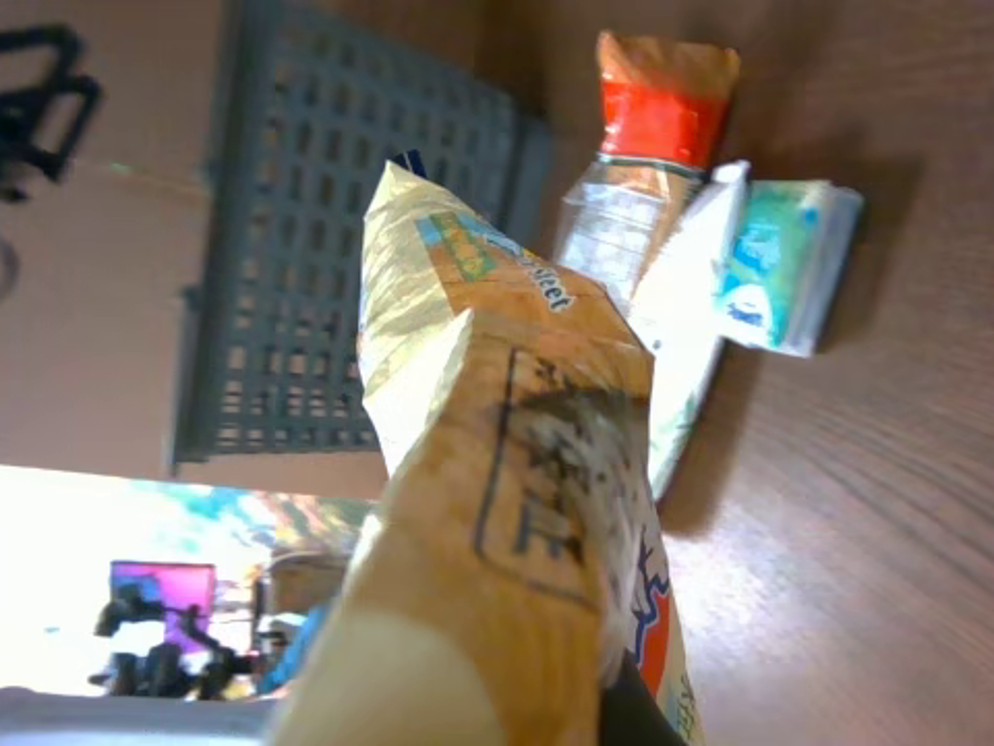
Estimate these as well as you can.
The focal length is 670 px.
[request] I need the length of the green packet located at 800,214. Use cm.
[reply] Probably 7.3 centimeters.
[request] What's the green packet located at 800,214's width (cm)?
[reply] I'd say 4.6 centimeters.
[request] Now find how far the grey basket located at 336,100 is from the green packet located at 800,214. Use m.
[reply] ~0.392 meters
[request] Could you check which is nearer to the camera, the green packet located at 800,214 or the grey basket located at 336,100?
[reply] Closer: the green packet
